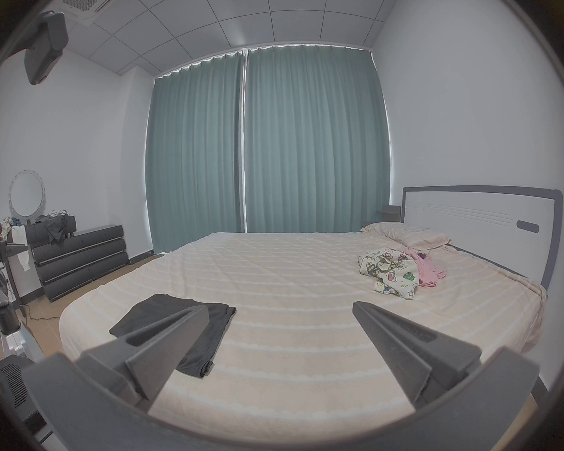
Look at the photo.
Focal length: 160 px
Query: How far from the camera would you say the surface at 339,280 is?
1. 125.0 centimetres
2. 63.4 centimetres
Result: 2
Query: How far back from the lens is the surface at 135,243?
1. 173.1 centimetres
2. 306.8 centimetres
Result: 1
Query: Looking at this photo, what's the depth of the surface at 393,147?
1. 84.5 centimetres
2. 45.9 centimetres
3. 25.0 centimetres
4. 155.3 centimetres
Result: 4
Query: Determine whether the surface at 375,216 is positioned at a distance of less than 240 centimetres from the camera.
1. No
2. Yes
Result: 2
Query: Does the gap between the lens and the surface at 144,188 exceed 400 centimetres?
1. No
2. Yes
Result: 1
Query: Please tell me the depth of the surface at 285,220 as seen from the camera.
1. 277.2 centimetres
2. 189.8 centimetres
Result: 2
